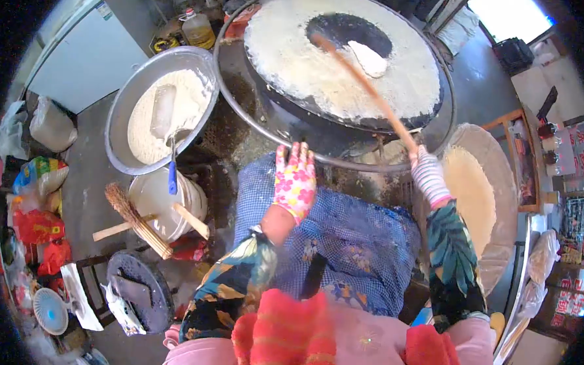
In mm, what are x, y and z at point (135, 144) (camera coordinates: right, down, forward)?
(-646, -171, 638)

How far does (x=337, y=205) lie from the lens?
55.1 centimetres

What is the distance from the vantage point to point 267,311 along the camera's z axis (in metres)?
0.182

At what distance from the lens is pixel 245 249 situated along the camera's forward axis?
0.318 metres

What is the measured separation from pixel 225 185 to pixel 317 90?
2.120 ft

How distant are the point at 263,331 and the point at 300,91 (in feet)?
1.453

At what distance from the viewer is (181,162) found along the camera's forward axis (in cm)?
79.1

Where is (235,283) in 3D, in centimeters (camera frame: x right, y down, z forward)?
(-9.4, 16.3, 29.0)

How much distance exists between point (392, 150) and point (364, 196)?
0.998 feet

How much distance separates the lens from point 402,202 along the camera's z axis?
2.942 feet

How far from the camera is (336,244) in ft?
1.571

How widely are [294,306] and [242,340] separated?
0.071 meters

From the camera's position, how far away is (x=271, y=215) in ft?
1.175

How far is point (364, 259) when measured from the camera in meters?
0.456

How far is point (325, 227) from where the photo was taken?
0.493m

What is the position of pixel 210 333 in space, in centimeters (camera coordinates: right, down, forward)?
(-10.5, 18.6, 18.6)
